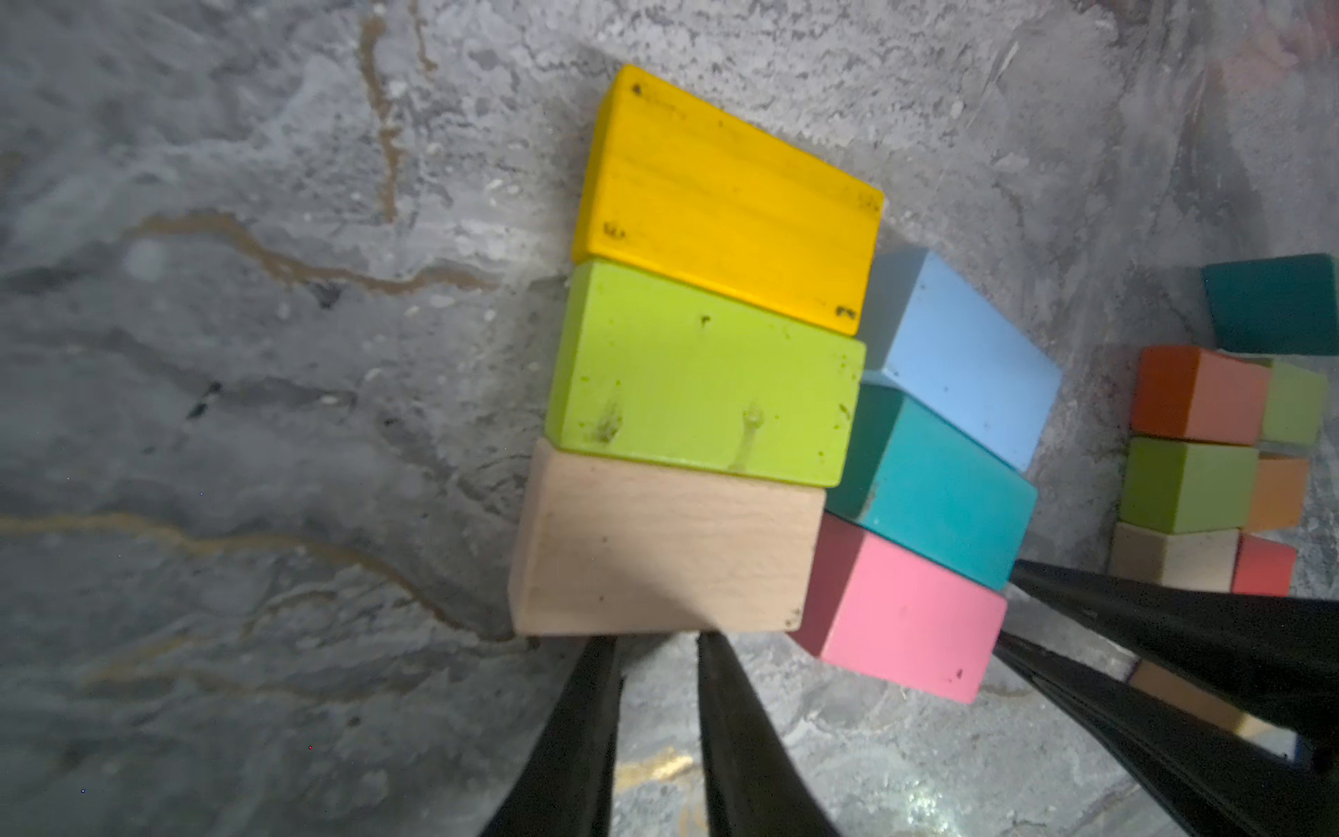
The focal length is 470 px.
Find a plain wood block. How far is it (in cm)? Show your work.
Position in the image: (648, 547)
Endpoints: (650, 632), (679, 469)
Span in pixels = √((679 - 650)² + (632 - 469)²) = 166 px
Physical span ≈ 2.8 cm
Depth = focal length × physical span / span in pixels = 470 × 2.8 / 166 = 7.9 cm
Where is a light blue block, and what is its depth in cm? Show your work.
Position in the image: (950, 353)
Endpoints: (926, 405), (987, 301)
Span in pixels = √((987 - 926)² + (405 - 301)²) = 121 px
Physical span ≈ 2.8 cm
Depth = focal length × physical span / span in pixels = 470 × 2.8 / 121 = 10.9 cm
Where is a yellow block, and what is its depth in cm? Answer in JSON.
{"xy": [708, 204], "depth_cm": 7.7}
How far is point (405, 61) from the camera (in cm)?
7.4
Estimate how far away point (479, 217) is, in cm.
8.1
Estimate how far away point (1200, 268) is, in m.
0.18
